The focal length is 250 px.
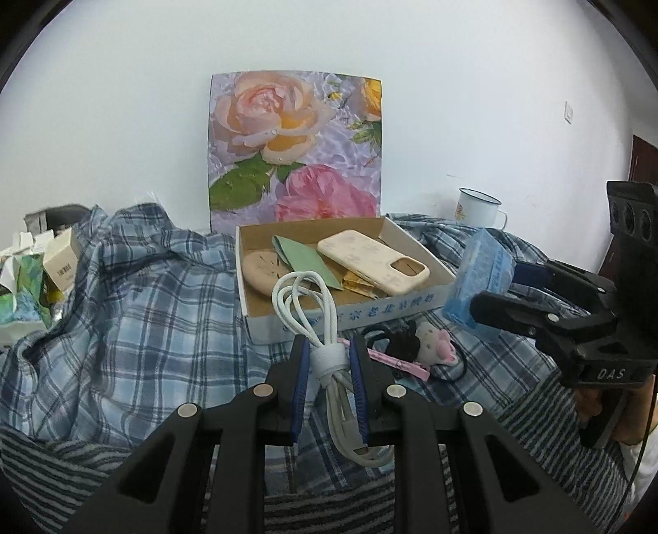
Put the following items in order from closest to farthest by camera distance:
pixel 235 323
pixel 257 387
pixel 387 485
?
pixel 257 387 < pixel 387 485 < pixel 235 323

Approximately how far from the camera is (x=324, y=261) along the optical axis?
33.7cm

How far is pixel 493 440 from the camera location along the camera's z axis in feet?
0.163

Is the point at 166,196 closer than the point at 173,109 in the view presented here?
No

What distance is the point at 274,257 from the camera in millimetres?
297

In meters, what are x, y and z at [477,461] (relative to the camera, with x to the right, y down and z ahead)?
(0.038, 0.047, 0.043)

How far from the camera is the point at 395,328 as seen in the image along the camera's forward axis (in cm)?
25.7

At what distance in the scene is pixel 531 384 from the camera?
0.182 meters

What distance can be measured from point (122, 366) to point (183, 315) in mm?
91

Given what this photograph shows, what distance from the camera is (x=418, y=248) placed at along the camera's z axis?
1.101 feet

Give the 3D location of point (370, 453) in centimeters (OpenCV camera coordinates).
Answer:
(1.8, 7.7, 9.0)

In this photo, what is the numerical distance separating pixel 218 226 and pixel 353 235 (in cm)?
21.6

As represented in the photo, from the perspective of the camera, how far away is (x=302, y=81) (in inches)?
12.74

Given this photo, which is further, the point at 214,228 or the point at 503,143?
the point at 503,143

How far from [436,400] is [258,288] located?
0.199 meters

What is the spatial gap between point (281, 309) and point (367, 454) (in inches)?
3.43

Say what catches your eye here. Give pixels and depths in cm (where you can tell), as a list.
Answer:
- cream phone case [372, 261]: 30.6 cm
- cardboard box [382, 309]: 24.5 cm
- coiled white cable [306, 304]
- beige round disc [260, 272]: 25.5 cm
- pink clip [405, 365]: 19.1 cm
- green paper [304, 258]: 30.6 cm

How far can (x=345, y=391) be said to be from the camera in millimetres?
114
